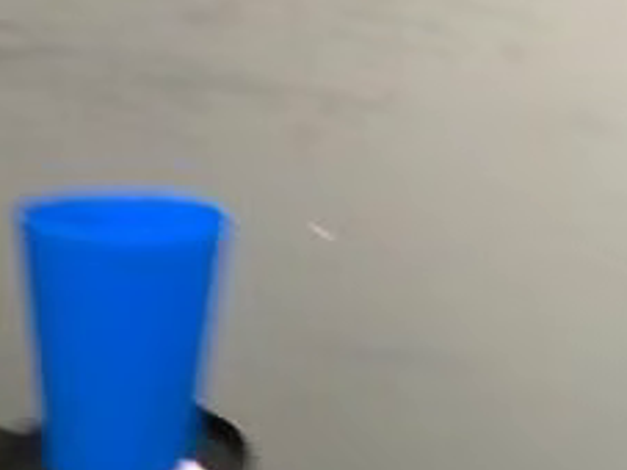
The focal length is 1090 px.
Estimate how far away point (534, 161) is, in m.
0.721
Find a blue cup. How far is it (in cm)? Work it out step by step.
Pixel: (122, 335)
Endpoints: (34, 346), (205, 346)
Size in the image = 205 - 34 = 171 px
True size ~ 4.9 cm
Distance = focal length * true size / size in the image = 1090 * 4.9 / 171 = 31.2 cm
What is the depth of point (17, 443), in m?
0.358
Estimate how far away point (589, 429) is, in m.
0.745
